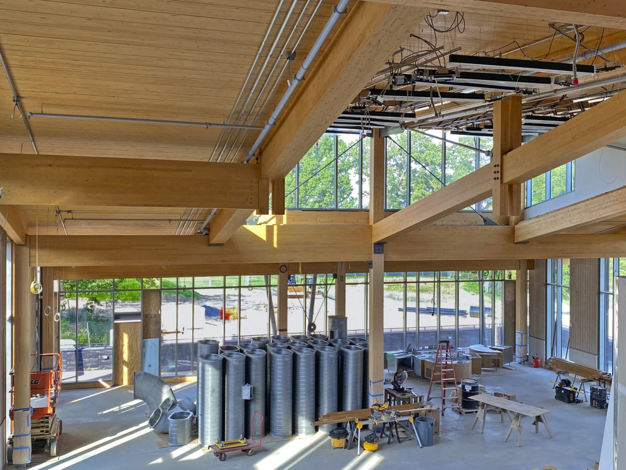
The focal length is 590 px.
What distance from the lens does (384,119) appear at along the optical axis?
949cm

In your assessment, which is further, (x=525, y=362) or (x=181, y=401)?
(x=525, y=362)

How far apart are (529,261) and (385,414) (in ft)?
33.7

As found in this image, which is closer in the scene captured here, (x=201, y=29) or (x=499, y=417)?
(x=201, y=29)

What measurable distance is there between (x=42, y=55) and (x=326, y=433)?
32.7 feet

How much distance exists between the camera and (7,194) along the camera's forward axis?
7.06 meters

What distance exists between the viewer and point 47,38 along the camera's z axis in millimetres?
4542

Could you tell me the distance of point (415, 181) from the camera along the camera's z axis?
1919 centimetres

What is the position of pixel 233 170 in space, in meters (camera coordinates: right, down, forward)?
(-1.05, -0.85, 7.69)

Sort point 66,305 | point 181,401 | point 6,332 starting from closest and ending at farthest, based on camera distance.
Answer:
point 6,332 → point 181,401 → point 66,305

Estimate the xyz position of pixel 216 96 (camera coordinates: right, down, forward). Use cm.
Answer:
(-99, -143, 600)

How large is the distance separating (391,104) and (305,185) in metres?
8.08

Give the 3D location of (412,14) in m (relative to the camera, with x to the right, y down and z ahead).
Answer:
(0.67, -1.47, 3.94)

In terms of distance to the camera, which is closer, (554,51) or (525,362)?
(554,51)

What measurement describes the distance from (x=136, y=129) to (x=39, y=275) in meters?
9.04

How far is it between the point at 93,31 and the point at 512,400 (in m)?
12.2

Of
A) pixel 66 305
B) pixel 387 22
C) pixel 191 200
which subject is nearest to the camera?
pixel 387 22

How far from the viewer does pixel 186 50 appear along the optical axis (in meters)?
4.87

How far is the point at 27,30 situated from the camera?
4.38 metres

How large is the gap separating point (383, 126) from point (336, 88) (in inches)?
224

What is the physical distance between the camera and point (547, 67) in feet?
21.2

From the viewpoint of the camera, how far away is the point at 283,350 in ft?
41.6

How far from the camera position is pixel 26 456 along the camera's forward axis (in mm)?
10327
